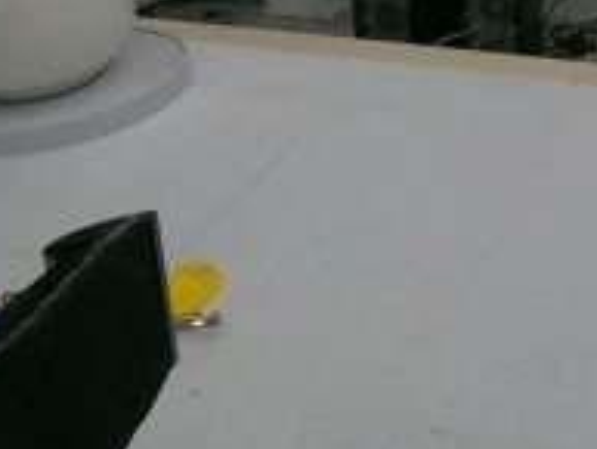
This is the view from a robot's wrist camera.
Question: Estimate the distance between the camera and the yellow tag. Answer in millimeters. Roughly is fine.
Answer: 278 mm, roughly.

